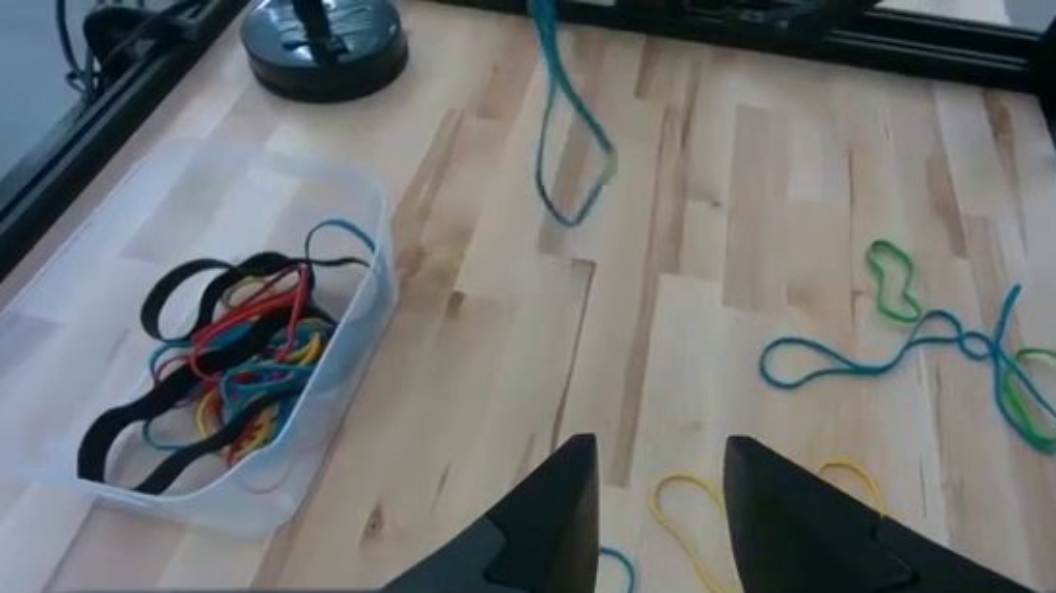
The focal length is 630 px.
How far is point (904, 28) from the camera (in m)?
0.57
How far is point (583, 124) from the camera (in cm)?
49.9
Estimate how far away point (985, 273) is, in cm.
44.3
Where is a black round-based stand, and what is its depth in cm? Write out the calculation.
Pixel: (325, 45)
Edge pixels: (248, 51), (408, 51)
Apparent size = 408 - 248 = 160 px
Physical size ≈ 12.1 cm
Distance = focal length · physical size / apparent size = 630 · 12.1 / 160 = 47.6 cm
